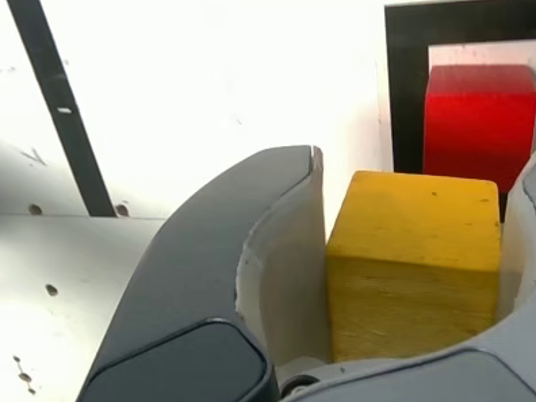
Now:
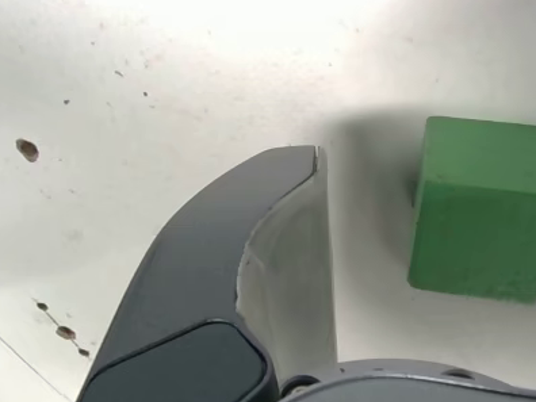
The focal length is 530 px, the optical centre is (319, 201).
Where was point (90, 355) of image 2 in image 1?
[35, 393]
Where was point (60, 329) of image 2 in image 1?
[23, 375]
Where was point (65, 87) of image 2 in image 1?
[87, 275]
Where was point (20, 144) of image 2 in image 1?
[48, 286]
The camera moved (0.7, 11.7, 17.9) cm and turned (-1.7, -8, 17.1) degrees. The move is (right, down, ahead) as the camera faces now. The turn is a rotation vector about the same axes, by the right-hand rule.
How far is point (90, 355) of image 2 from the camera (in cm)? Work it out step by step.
Match in image 1: (35, 393)
Lens distortion: small
Without the rotation = (35, 393) rotated by (1.7, 8, -17.1) degrees = (186, 425)
Disparity in x = 186 − 90 = 96 px
Pixels from centre = 186 − 319 = -133 px
Depth = (focal length × move right − pixels from centre × move ahead) ÷ disparity = (530 × 0.7 − (-133) × 17.9) ÷ 96 = (371 − (-2380.7)) ÷ 96 = 2751.7 ÷ 96 = 28.7 cm
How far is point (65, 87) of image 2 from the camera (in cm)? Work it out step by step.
Match in image 1: (87, 275)
Lens distortion: small
Without the rotation = (87, 275) rotated by (1.7, 8, -17.1) degrees = (198, 307)
Disparity in y = 307 − 87 = 220 px
Pixels from centre = 307 − 201 = 106 px
Depth = (focal length × move down − pixels from centre × move ahead) ÷ disparity = (530 × 11.7 − 106 × 17.9) ÷ 220 = (6201 − 1897.4) ÷ 220 = 4303.6 ÷ 220 = 19.6 cm
